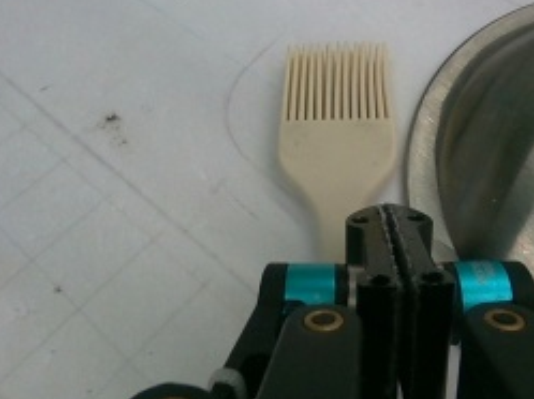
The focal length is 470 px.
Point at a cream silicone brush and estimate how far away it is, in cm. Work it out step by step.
Location: (337, 123)
Edge pixels: (277, 152), (395, 152)
Apparent size = 395 - 277 = 118 px
Real size ~ 3.3 cm
Depth = focal length * real size / apparent size = 470 * 3.3 / 118 = 13.1 cm
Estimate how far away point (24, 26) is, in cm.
15.5
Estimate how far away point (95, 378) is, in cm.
10.6
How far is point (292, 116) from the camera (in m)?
0.136
